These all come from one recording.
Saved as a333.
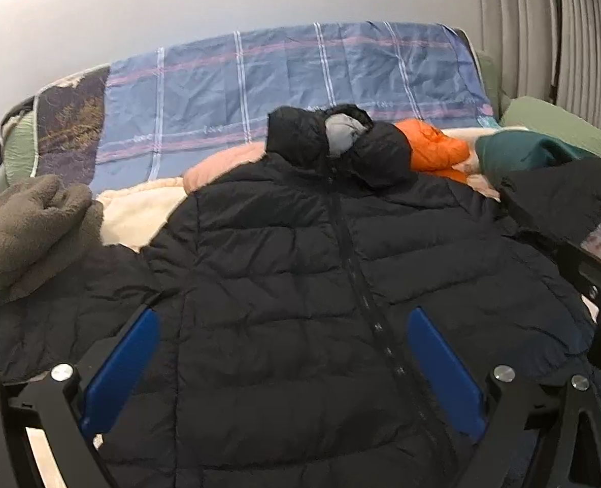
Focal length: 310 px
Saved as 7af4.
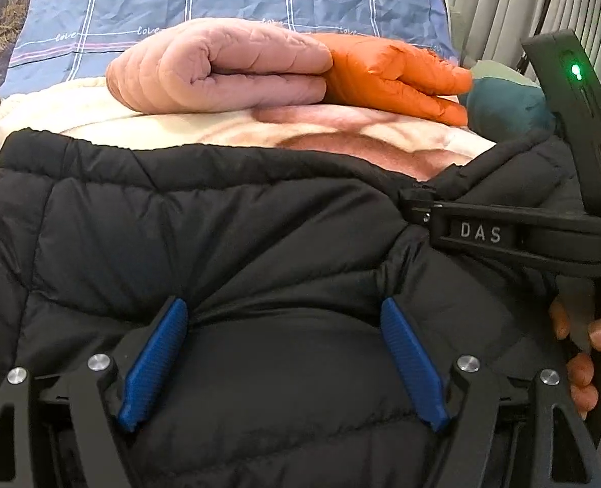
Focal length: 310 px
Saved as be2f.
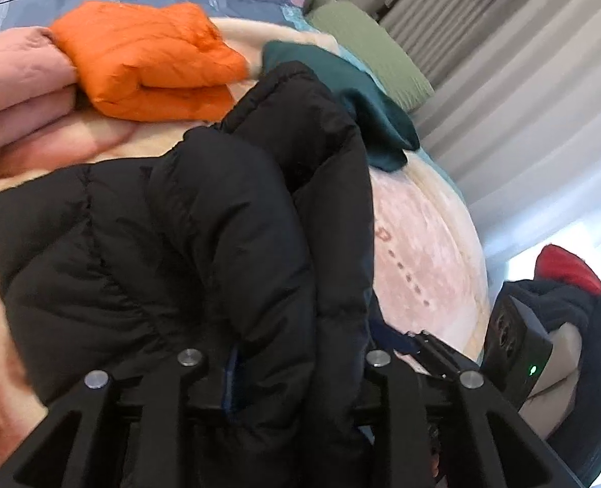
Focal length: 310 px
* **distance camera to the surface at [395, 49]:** 84.9 centimeters
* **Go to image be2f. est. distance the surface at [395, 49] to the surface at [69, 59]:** 94.3 centimeters
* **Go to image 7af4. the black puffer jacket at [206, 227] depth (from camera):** 12.2 centimeters
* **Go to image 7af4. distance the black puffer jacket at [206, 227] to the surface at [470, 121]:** 58.7 centimeters
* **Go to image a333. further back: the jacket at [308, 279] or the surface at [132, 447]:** the jacket at [308, 279]
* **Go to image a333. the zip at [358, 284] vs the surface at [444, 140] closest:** the zip at [358, 284]
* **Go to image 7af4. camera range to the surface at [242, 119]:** 28.8 centimeters
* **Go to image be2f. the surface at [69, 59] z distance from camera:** 24.6 centimeters
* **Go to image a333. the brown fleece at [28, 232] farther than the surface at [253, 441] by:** 11.8 centimeters
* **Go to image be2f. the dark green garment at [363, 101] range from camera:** 40.2 centimeters
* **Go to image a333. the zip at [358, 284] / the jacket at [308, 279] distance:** 5.5 centimeters
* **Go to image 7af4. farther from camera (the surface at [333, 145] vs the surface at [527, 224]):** the surface at [333, 145]
